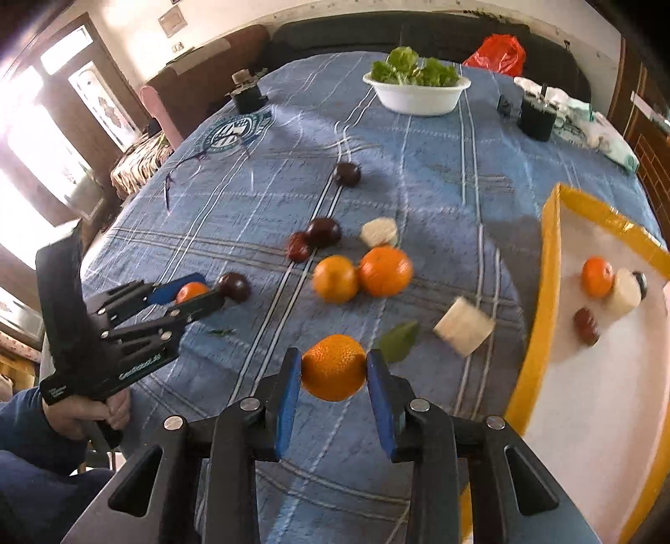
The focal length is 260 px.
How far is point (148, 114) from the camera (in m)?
1.897
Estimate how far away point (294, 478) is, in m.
0.136
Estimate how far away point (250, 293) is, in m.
0.213
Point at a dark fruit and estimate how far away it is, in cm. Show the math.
Location: (324, 233)
Endpoints: (306, 235), (340, 229)
Apparent span = √((340 − 306)² + (235 − 229)²) = 35 px
Physical span ≈ 2.9 cm
Distance from the camera = focal length × physical span / apparent span = 260 × 2.9 / 35 = 21.5 cm
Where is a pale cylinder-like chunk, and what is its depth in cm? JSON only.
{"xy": [464, 325], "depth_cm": 14.5}
